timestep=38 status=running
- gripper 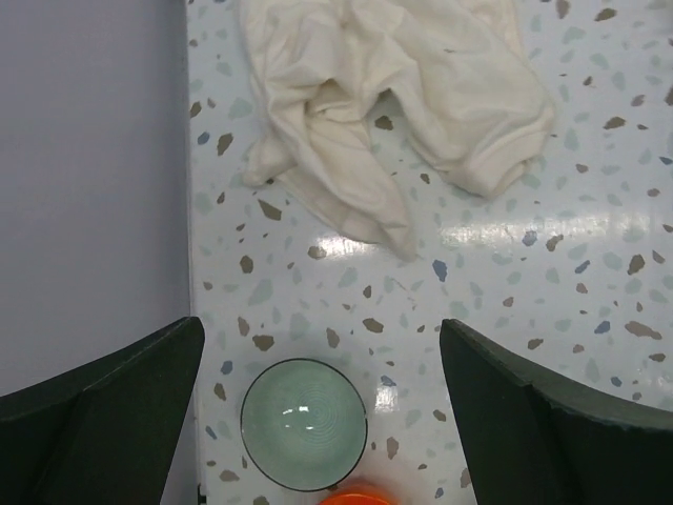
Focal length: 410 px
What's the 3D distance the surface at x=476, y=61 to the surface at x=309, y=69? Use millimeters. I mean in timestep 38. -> 152
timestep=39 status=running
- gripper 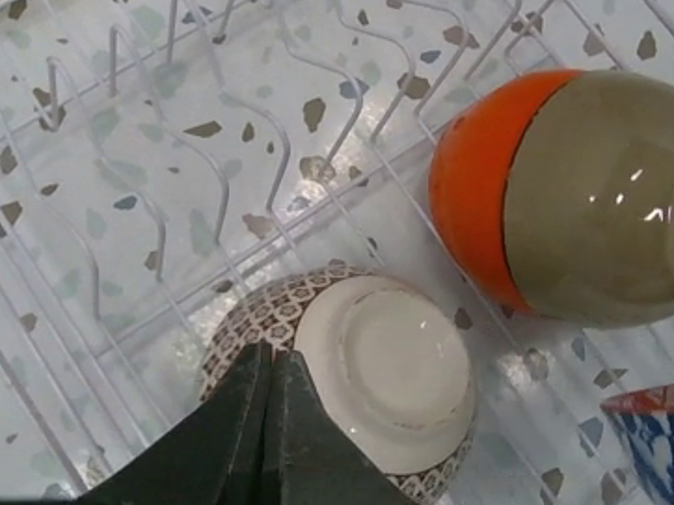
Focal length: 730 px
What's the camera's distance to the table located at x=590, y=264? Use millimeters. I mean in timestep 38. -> 379
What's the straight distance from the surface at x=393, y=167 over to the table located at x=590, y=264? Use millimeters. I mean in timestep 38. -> 207
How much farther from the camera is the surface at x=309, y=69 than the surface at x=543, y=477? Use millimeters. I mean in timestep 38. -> 277
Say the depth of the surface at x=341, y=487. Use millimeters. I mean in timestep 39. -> 79
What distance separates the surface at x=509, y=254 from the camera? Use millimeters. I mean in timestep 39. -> 298
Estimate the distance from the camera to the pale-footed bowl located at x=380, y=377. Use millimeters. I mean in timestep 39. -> 250
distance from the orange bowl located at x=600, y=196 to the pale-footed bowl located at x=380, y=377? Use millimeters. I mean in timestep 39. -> 109
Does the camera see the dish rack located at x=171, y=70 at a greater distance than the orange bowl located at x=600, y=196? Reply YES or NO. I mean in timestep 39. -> YES.
